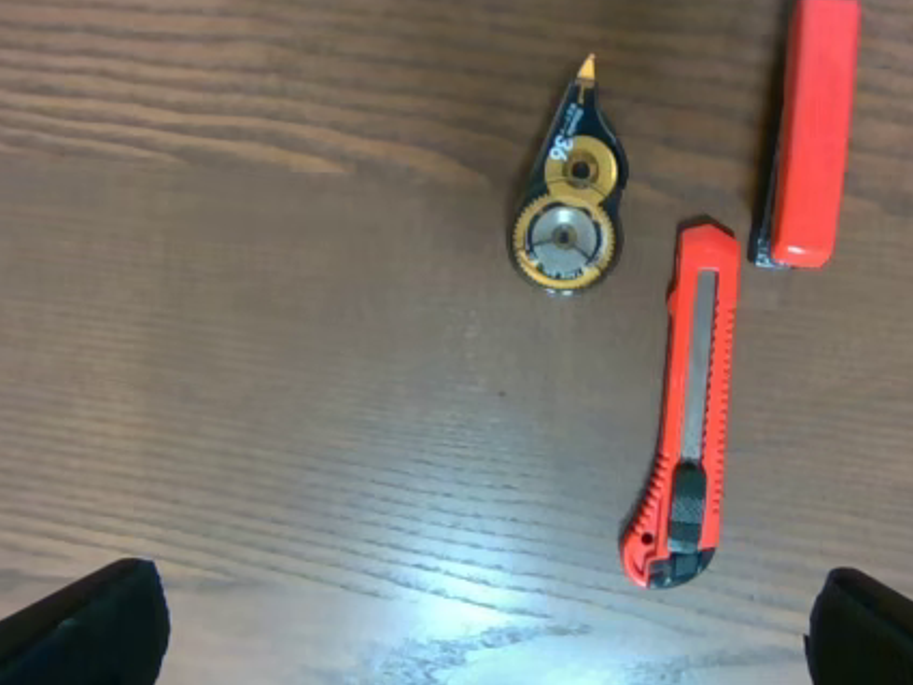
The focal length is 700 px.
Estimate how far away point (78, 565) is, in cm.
31.4
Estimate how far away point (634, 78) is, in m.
0.293
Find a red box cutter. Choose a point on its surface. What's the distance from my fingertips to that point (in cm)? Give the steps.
Where the fingertips would meet: at (477, 602), depth ≈ 9.5 cm
Red box cutter: at (677, 522), depth ≈ 28.0 cm
Ahead = object depth - fingertip depth = 28.0 - 9.5 = 18.5 cm
Right of the fingertips ≈ 7.8 cm
Down from the fingertips ≈ 3.4 cm
Straight-line distance = sqrt(ahead^2 + right^2 + down^2) = sqrt(18.5^2 + 7.8^2 + 3.4^2) = 20.4 cm
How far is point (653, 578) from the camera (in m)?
0.286
